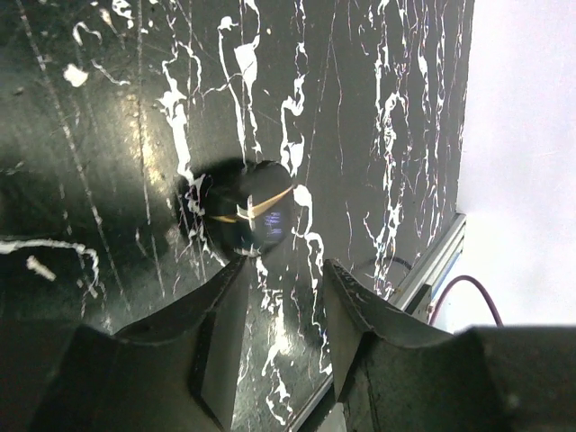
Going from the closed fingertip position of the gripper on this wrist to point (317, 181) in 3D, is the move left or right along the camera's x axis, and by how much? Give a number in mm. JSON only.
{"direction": "right", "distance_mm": 21}

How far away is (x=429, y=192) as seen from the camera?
0.437 m

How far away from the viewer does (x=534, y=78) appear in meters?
0.491

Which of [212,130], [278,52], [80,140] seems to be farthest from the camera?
[278,52]

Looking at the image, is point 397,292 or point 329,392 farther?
point 397,292

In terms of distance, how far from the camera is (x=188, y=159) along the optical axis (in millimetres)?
153

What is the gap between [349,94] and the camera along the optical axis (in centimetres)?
24.7

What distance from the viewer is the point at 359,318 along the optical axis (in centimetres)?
8.3

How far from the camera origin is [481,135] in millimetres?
561

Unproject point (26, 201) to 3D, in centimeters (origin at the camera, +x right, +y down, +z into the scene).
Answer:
(-8.3, -0.6, 10.9)

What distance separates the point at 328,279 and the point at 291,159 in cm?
10.2

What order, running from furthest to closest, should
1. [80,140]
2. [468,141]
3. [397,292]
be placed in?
1. [468,141]
2. [397,292]
3. [80,140]

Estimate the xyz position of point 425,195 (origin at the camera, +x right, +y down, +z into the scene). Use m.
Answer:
(0.166, -0.029, 0.427)

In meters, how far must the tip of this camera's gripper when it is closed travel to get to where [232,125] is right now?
0.072

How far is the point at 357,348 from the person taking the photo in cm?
7.6

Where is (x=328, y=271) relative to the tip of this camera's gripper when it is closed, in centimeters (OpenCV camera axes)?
(1.6, 0.0, -2.0)

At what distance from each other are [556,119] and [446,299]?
0.347 meters

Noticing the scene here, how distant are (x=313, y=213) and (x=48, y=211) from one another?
158 millimetres

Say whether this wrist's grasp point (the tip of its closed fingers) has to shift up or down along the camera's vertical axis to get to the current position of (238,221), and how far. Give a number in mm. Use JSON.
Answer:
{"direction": "up", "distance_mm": 18}

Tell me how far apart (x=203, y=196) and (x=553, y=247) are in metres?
0.630

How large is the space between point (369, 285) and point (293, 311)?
122 millimetres

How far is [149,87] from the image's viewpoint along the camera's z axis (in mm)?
134

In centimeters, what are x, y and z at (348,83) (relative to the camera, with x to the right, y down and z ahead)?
(4.2, -9.5, 24.5)

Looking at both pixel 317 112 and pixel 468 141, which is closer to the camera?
pixel 317 112

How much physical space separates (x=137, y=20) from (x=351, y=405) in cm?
14.2

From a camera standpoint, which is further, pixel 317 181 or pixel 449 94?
pixel 449 94

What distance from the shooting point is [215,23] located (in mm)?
151
